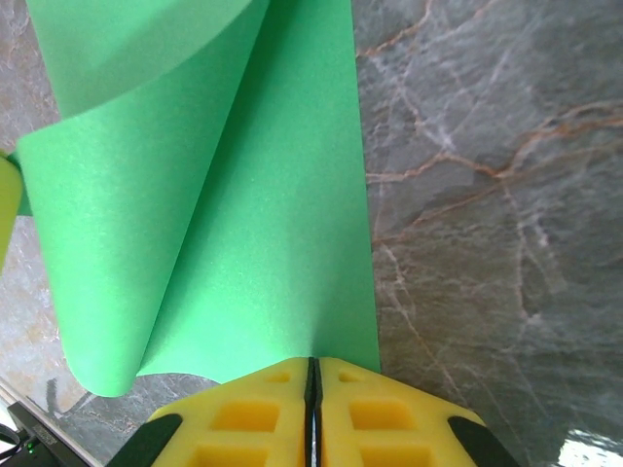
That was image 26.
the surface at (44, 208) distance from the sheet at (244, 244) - 42 millimeters.
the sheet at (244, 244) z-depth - 88 millimeters.
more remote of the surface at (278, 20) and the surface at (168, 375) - The surface at (168, 375).
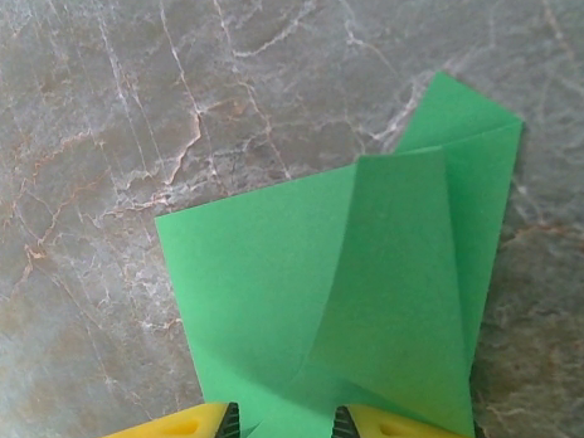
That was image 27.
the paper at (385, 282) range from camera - 75 millimeters.
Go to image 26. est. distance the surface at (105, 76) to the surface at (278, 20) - 57 millimeters.
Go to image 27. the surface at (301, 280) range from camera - 88 millimeters.
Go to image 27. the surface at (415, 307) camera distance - 73 millimeters.
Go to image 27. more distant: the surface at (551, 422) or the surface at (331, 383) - The surface at (331, 383).
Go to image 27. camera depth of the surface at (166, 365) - 128 millimeters.
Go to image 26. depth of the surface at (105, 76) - 96 millimeters.
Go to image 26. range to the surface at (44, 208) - 79 millimeters.
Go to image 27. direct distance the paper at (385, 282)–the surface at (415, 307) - 6 millimeters.
